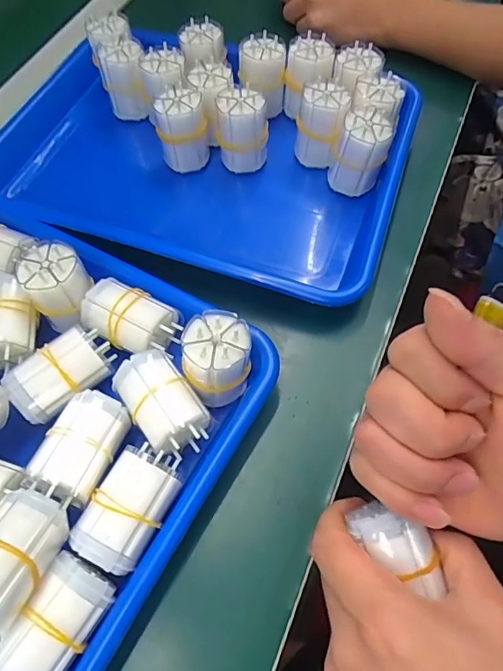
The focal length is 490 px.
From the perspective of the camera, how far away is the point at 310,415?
0.315 metres

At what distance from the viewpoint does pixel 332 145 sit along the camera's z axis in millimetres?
395

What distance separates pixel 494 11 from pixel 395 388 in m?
0.414

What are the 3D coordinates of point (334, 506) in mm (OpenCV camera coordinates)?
(43, 89, 252)

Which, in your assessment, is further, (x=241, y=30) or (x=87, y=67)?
(x=241, y=30)

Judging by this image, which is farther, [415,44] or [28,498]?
[415,44]

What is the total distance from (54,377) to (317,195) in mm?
252

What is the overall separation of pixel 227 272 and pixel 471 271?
0.566m

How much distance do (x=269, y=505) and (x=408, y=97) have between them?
339 mm

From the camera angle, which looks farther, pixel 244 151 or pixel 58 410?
pixel 244 151

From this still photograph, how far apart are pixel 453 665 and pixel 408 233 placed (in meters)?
0.412

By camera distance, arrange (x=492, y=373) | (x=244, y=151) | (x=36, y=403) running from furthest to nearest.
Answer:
(x=244, y=151)
(x=36, y=403)
(x=492, y=373)

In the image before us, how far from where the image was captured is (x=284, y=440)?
0.306 m

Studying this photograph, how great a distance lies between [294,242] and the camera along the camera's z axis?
380mm

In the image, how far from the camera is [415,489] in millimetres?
212

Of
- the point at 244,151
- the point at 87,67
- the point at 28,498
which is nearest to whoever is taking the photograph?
the point at 28,498

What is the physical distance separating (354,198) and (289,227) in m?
0.060

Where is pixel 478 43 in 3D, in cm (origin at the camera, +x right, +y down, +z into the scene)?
(20.7, -26.6, 44.2)

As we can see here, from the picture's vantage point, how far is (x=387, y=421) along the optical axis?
210mm

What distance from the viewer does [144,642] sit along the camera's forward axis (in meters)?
0.261

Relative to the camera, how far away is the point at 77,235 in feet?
1.168

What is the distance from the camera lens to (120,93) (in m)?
0.424

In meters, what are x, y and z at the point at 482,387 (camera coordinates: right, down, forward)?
(0.096, 0.022, 0.201)
